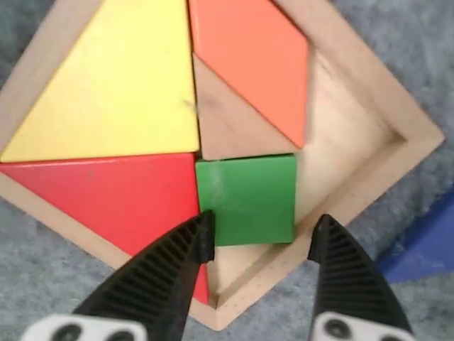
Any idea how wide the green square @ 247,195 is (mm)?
The green square @ 247,195: about 37 millimeters.
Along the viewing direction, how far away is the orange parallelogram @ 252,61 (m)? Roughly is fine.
Roughly 0.11 meters.
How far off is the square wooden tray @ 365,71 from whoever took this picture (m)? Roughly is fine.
About 0.11 meters from the camera.
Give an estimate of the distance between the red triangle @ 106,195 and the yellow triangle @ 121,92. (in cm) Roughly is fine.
Straight line: 4 centimeters.
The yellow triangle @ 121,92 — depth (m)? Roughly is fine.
I'd say 0.11 meters.
